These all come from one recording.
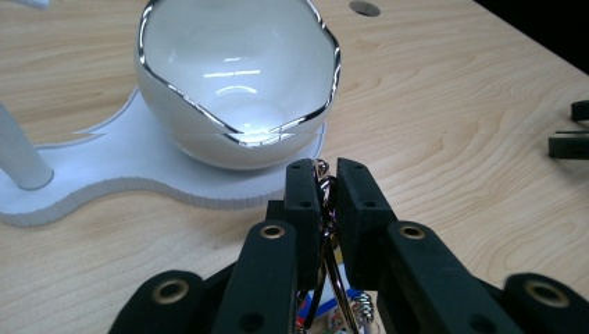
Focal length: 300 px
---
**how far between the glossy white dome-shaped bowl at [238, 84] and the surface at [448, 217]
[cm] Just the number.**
21.0

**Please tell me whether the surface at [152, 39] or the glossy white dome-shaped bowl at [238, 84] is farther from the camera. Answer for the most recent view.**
glossy white dome-shaped bowl at [238, 84]

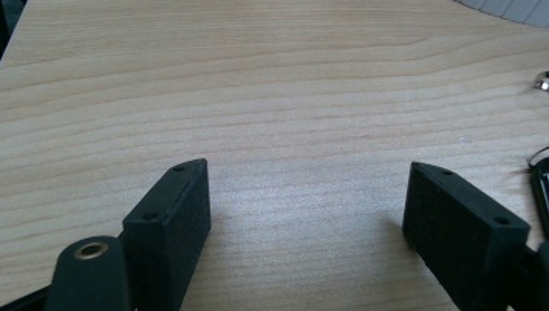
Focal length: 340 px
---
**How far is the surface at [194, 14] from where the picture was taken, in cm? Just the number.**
16.1

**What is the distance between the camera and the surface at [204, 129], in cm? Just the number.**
12.6

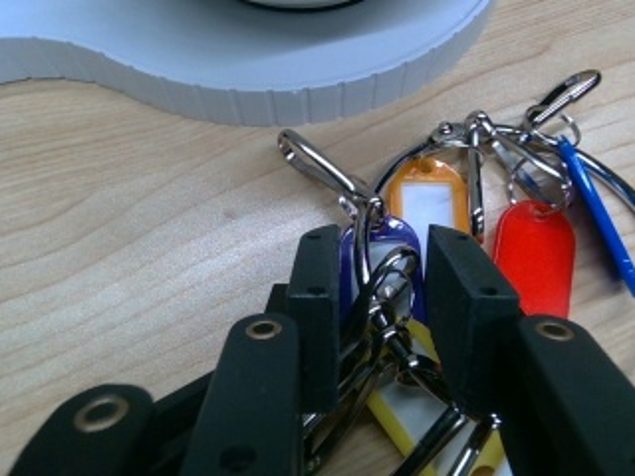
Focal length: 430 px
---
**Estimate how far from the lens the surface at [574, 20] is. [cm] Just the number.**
14.7

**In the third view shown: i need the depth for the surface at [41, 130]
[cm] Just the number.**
13.3

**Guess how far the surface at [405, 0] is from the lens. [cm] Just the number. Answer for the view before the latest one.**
16.8

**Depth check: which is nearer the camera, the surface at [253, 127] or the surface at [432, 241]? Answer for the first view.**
surface at [432, 241]

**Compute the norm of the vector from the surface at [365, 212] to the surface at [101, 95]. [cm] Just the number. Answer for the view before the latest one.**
11.0

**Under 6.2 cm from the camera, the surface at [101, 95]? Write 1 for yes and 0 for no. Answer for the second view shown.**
0

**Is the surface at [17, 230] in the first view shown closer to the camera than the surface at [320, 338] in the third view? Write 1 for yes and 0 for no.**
0

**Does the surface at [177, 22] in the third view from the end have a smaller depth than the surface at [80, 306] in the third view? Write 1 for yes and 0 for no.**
0

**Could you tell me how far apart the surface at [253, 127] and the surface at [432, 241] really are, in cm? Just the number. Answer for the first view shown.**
17.6

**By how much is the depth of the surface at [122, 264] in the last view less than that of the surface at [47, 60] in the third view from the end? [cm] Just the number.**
16.3

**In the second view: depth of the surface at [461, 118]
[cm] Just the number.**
13.0

